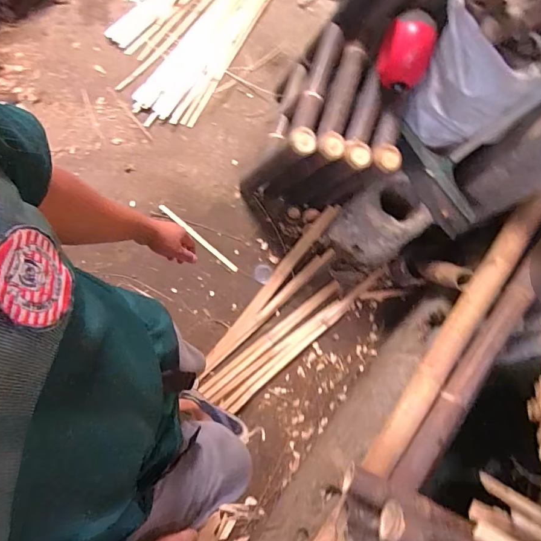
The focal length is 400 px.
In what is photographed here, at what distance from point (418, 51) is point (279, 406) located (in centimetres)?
121.0

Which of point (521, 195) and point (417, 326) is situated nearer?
point (521, 195)

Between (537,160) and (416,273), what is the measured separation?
1.861 feet

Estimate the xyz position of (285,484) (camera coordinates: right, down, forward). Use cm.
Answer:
(4.8, 71.9, 138.9)

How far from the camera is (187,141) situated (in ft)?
5.17

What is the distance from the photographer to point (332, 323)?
154.3 centimetres

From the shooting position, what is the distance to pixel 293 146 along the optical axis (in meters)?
1.15

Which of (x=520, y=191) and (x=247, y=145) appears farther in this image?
(x=247, y=145)

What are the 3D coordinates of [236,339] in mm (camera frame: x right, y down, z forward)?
(-127, 254, 1489)

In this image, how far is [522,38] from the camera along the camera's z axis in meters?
0.96

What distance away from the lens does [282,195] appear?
1.54m

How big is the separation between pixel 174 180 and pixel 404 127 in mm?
865

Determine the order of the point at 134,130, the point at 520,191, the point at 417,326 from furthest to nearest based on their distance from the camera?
the point at 134,130 > the point at 417,326 > the point at 520,191

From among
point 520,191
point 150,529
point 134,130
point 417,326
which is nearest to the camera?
point 150,529

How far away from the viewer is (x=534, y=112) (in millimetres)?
1023

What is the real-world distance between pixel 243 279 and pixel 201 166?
48.6 cm

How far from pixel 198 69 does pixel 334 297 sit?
109.1 centimetres

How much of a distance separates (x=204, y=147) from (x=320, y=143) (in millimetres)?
649

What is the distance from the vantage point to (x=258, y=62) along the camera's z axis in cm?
169.5

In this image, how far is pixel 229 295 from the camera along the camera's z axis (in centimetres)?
151.6

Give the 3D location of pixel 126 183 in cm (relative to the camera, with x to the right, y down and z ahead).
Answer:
(-58.0, -34.9, 156.3)

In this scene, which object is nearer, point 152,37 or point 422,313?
point 422,313

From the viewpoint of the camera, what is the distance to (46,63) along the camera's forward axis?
154.0cm
